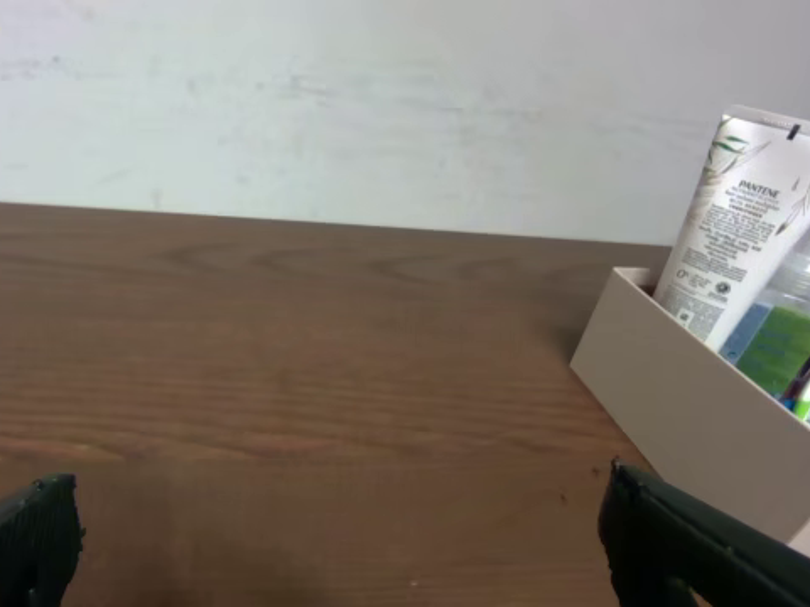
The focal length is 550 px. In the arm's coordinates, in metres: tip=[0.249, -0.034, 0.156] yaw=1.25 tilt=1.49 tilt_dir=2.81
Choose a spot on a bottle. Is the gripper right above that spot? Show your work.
Bottle: at (795, 321)
Where the gripper would land: below the picture
Error right in the picture: about 0.327 m
Error up in the picture: about 0.246 m
Picture right, in the arm's axes = (cos(yaw), sin(yaw)) = (cos(1.25), sin(1.25)) = (0.315, 0.949)
Picture up, in the arm's axes = (-sin(yaw), cos(yaw)) = (-0.949, 0.315)
Move = error right * picture right + error up * picture up = 0.327 * (0.315, 0.949) + 0.246 * (-0.949, 0.315) = (-0.130, 0.388) m
New position = tip + move = (0.249, -0.034) + (-0.130, 0.388) = (0.119, 0.354) m
Length of the move = sqrt((-0.130)^2 + 0.388^2) = 0.409 m
Lined up (within 0.02 m)? 0.409 >= 0.02, so no
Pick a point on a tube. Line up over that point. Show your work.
Tube: at (782, 162)
Where the gripper would land: below the picture
Error right in the picture: about 0.261 m
Error up in the picture: about 0.250 m
Picture right, in the arm's axes = (cos(yaw), sin(yaw)) = (cos(1.25), sin(1.25)) = (0.315, 0.949)
Picture up, in the arm's axes = (-sin(yaw), cos(yaw)) = (-0.949, 0.315)
Move = error right * picture right + error up * picture up = 0.261 * (0.315, 0.949) + 0.250 * (-0.949, 0.315) = (-0.155, 0.326) m
New position = tip + move = (0.249, -0.034) + (-0.155, 0.326) = (0.094, 0.292) m
Length of the move = sqrt((-0.155)^2 + 0.326^2) = 0.361 m
Lined up to begin with (within 0.02 m)? 0.361 >= 0.02, so no
